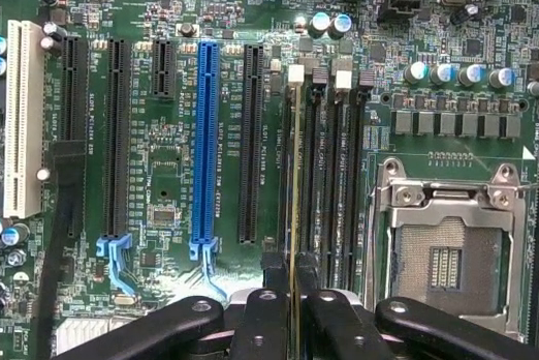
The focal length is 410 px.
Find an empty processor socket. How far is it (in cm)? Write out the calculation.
Location: (446, 262)
Endpoints: (374, 243), (524, 251)
Size in the image = sqrt((524 - 374)^2 + (251 - 243)^2) = 150 px
Physical size ≈ 7.3 cm
Distance from the camera = focal length * physical size / size in the image = 410 * 7.3 / 150 = 20.0 cm
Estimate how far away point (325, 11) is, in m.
0.191
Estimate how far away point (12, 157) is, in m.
0.176
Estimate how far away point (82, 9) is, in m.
0.188
